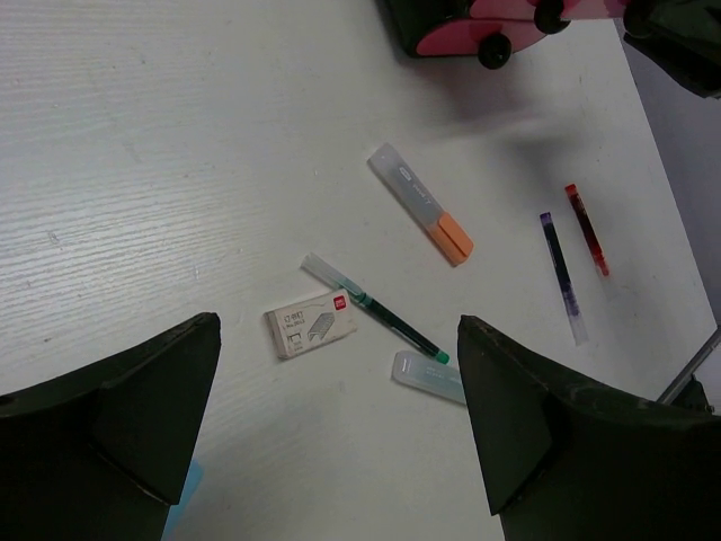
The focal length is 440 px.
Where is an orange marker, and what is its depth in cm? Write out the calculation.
Location: (386, 162)
Opposite edges: (377, 151), (466, 257)
Size in the image = sqrt((466 - 377)^2 + (257 - 151)^2) = 138 px
Physical size: about 11.3 cm
Distance = focal length * physical size / size in the image = 440 * 11.3 / 138 = 36.0 cm
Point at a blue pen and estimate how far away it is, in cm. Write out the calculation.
Location: (561, 271)
Opposite edges: (544, 214), (582, 342)
Size in the image = sqrt((582 - 544)^2 + (342 - 214)^2) = 134 px
Physical size: about 14.1 cm
Distance = focal length * physical size / size in the image = 440 * 14.1 / 134 = 46.3 cm
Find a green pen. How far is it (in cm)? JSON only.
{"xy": [311, 264], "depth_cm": 30.0}
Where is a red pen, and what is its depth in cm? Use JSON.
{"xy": [571, 191], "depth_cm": 50.0}
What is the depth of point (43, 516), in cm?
7.0
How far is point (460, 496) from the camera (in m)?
0.340
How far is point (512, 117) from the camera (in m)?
0.465
